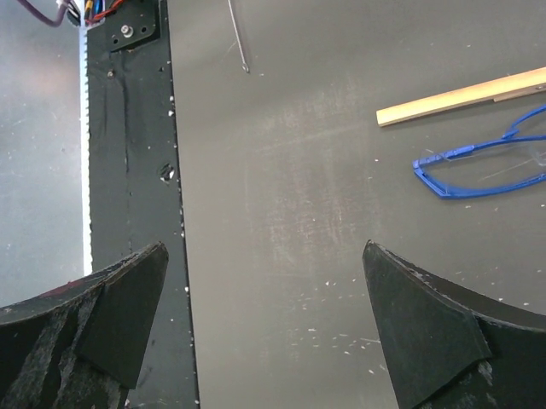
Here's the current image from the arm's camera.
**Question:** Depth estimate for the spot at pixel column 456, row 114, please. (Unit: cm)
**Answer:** From the viewpoint of this photo, the spot at pixel column 456, row 114 is 26.6 cm away.

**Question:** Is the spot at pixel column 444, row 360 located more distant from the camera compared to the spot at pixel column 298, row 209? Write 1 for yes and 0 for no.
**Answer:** 0

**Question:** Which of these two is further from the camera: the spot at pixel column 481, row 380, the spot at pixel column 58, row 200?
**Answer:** Looking at the spot at pixel column 481, row 380 and the spot at pixel column 58, row 200, the one further back is the spot at pixel column 58, row 200.

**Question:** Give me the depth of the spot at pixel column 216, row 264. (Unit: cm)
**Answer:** From the lens, the spot at pixel column 216, row 264 is about 31.8 cm away.

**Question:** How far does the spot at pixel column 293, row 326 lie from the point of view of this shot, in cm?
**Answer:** Measured from the camera, the spot at pixel column 293, row 326 is 28.6 cm away.

